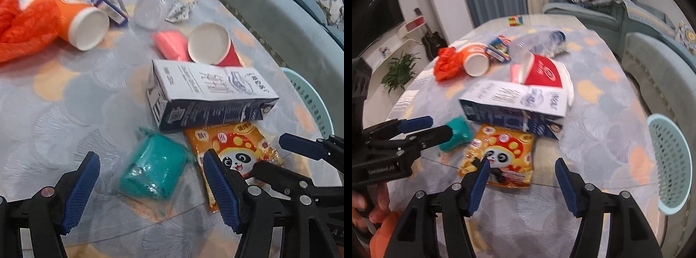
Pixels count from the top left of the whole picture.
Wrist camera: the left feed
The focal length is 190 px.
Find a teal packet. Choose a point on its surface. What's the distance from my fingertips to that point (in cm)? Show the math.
Where the fingertips would meet: at (151, 155), depth ≈ 13.1 cm
Teal packet: at (154, 170), depth ≈ 12.7 cm
Forward = object depth - fingertip depth = 12.7 - 13.1 = -0.4 cm
Right of the fingertips ≈ 0.2 cm
Down from the fingertips ≈ 1.0 cm
Distance = sqrt(forward^2 + right^2 + down^2) = sqrt((-0.4)^2 + 0.2^2 + 1.0^2) = 1.1 cm
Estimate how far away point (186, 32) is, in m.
0.279
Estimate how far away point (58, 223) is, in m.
0.058
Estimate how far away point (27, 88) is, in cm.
16.4
